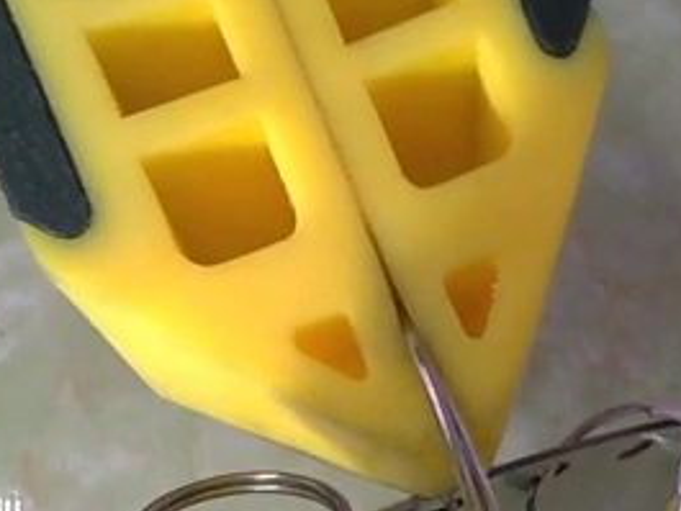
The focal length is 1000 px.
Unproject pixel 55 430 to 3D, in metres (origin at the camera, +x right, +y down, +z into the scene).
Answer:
(-0.078, 0.049, 0.282)

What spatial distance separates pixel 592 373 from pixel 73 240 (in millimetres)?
224

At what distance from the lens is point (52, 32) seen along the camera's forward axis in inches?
3.23

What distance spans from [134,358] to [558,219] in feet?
0.127

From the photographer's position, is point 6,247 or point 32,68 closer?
point 32,68

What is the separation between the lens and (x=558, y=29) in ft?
0.276

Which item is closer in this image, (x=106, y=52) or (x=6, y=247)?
(x=106, y=52)

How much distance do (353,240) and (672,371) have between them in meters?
0.224

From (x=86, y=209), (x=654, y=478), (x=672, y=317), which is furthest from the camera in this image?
(x=672, y=317)

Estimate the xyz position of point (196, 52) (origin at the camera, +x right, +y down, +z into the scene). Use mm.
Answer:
(-12, -17, 86)

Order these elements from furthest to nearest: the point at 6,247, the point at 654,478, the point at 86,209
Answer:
the point at 6,247, the point at 654,478, the point at 86,209

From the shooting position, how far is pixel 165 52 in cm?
8.5

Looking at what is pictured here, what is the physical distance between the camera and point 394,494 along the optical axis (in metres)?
0.264

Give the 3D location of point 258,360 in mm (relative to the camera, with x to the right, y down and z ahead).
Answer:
(-6, 8, 80)

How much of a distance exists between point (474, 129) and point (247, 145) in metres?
0.021

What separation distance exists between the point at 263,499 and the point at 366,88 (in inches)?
7.91

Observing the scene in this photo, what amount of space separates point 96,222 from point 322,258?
0.71 inches

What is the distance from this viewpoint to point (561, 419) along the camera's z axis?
27.5 cm

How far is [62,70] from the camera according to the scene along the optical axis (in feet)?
0.268

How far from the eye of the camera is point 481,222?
8.3 cm

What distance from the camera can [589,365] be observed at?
0.284 m

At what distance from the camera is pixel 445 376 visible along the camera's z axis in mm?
82

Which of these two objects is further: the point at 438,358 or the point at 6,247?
the point at 6,247
